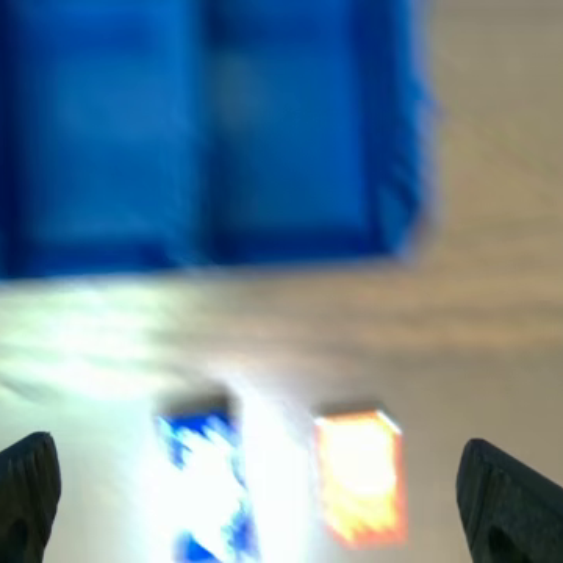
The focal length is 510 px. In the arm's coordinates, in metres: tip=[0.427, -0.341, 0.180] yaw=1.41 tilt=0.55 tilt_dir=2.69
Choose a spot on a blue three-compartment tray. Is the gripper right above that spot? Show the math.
Blue three-compartment tray: pixel (155, 135)
Spot straight below the gripper: (210, 364)
Offset right in the picture ~ -0.033 m
Offset up in the picture ~ 0.125 m
Picture right, in the arm's axes = (cos(yaw), sin(yaw)) = (cos(1.41), sin(1.41)) = (0.160, 0.987)
Picture up, in the arm's axes = (-sin(yaw), cos(yaw)) = (-0.987, 0.160)
Move = offset right * picture right + offset up * picture up = -0.033 * (0.160, 0.987) + 0.125 * (-0.987, 0.160) = (-0.129, -0.013) m
New position = tip + move = (0.427, -0.341) + (-0.129, -0.013) = (0.298, -0.354) m
Length of the move = sqrt((-0.129)**2 + (-0.013)**2) = 0.130 m
Lined up (within 0.02 m)? 0.130 >= 0.02, so no
